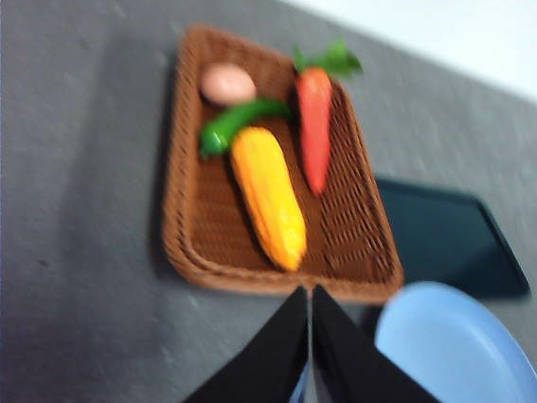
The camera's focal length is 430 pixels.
Not the length, the width: how wide is the red-orange carrot? Tell me briefly.
Maybe 33 millimetres.
What's the biggest dimension of the red-orange carrot? Answer in a sentence.
I'd put the red-orange carrot at 138 millimetres.
Which of these is closer to the viewer: the corn or the plate? Answer in a sentence.
Pretty sure it's the corn.
Please report the distance between the lens and the red-orange carrot. Tell me briefly.
453 millimetres or so.
